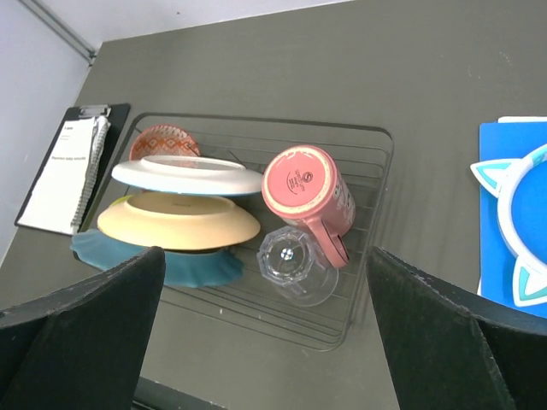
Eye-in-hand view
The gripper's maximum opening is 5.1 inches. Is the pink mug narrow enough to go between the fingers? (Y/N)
Y.

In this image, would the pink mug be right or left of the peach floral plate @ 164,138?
Right.

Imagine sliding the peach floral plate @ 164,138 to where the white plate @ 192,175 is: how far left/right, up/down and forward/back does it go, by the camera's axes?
3.0 inches right, then 2.7 inches down, then 5.2 inches back.

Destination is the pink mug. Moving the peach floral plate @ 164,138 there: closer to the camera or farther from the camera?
Closer.

